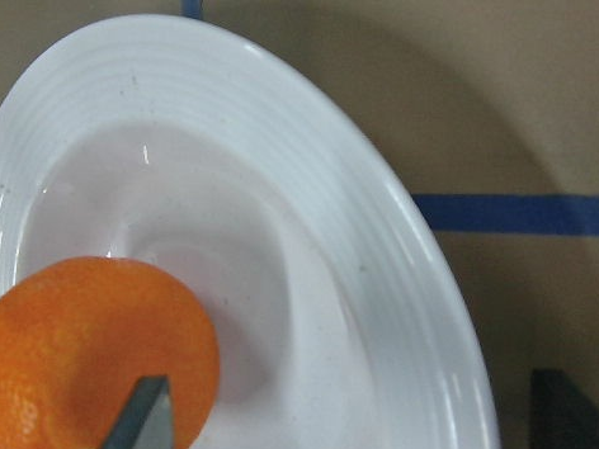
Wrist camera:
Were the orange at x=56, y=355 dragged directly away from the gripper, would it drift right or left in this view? Left.
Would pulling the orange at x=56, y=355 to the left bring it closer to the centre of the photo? No.
